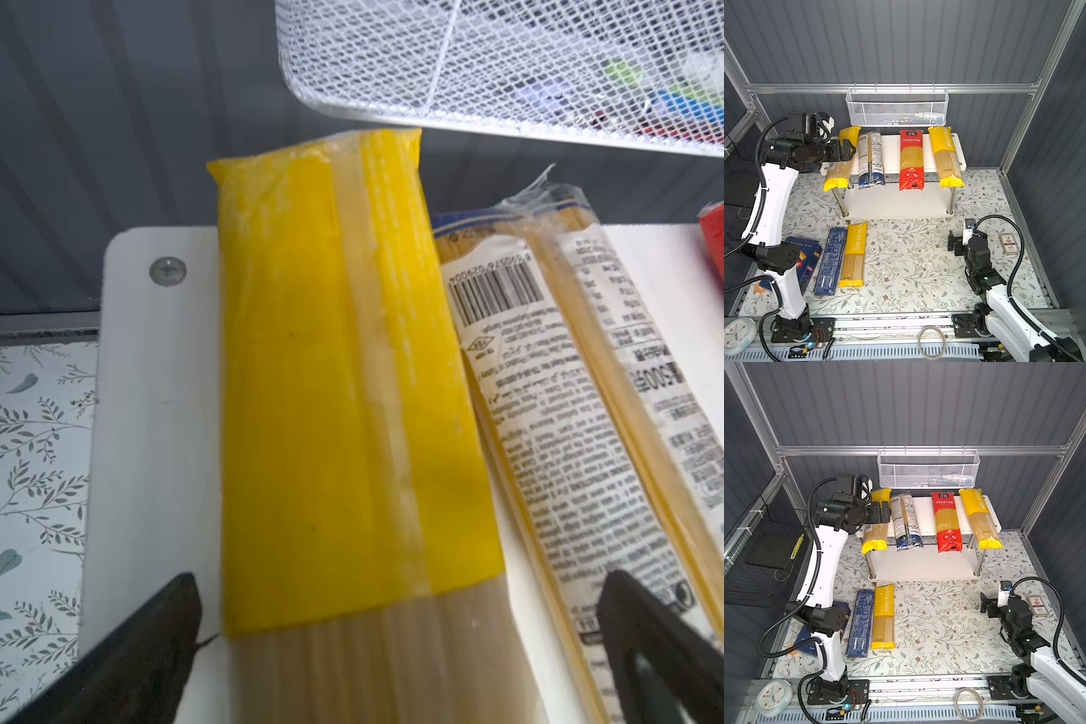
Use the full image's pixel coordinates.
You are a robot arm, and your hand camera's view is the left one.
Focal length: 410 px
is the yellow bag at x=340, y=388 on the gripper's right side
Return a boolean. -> False
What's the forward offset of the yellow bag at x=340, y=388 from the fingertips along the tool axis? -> 2.7cm.
